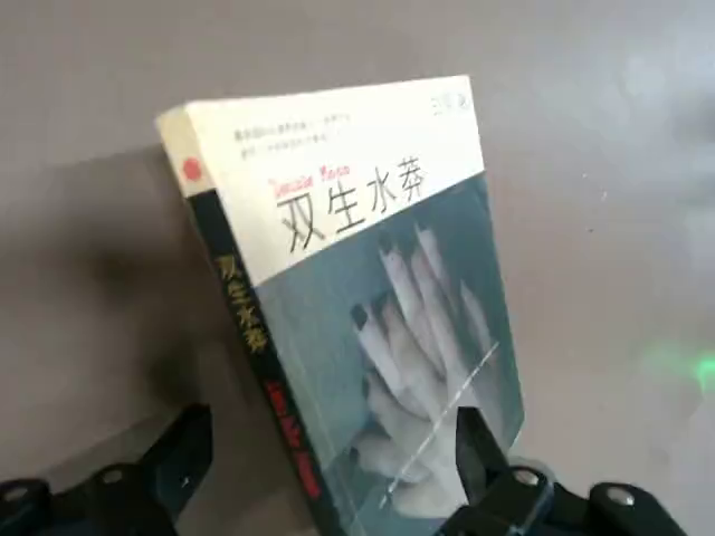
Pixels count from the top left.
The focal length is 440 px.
distance camera to point [535, 204] (centimetres) = 30
point [449, 115] observed depth (centimetres) = 21
camera range to point [54, 34] (centimetres) = 12
farther from camera (point [94, 490] vs point [32, 316]) = point [32, 316]
more remote of point [254, 230] and point [583, 22] = point [583, 22]
